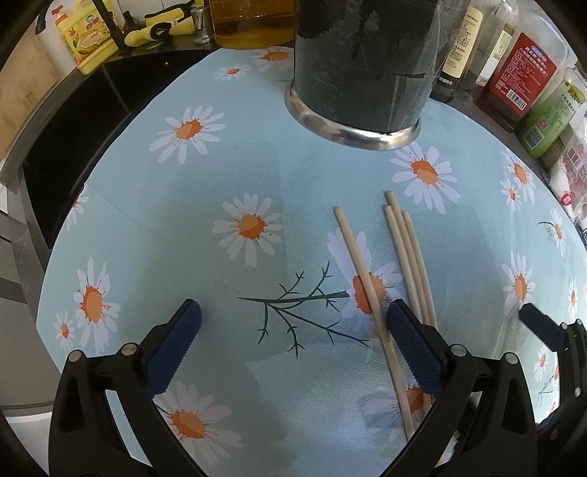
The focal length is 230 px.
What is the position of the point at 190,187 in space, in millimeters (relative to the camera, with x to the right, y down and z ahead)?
(-67, -34, 136)

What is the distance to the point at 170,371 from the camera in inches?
2.77

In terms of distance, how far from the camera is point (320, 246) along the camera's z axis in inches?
4.87

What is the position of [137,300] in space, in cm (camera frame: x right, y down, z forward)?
(-9.7, 3.8, 11.3)

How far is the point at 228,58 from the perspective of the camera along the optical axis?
0.624 ft

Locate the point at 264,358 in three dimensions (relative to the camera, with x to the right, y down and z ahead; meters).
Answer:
(-0.015, 0.062, 0.105)

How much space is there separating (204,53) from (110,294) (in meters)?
0.303

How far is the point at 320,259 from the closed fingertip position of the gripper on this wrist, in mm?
29

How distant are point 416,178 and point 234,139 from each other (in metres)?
0.133

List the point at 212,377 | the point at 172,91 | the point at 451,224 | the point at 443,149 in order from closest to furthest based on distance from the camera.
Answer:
the point at 212,377 < the point at 451,224 < the point at 443,149 < the point at 172,91

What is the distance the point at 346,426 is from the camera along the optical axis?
0.299 feet

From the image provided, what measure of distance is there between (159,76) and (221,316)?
42.3cm

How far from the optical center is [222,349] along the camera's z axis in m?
0.106

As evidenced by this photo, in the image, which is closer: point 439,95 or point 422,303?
point 422,303

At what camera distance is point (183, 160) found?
14.3cm

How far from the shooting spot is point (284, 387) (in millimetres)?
100

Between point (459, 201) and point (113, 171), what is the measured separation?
0.280 m

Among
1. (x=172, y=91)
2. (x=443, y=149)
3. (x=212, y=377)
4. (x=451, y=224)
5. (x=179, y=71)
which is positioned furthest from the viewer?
(x=179, y=71)

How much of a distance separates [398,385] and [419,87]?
0.176m

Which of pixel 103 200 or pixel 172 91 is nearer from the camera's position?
pixel 103 200

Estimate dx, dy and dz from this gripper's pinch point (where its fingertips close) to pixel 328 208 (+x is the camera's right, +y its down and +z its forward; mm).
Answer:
(21, -53, 0)

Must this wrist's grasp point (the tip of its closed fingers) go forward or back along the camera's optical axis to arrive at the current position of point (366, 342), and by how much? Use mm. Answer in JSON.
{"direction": "back", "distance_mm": 23}

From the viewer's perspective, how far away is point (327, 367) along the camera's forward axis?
103 mm

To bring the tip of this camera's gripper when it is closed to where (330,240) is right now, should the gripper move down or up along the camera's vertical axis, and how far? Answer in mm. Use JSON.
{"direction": "up", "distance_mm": 34}

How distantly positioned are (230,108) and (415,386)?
23.8cm

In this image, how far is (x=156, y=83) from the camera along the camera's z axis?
0.289 metres

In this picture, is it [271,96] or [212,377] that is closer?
[212,377]
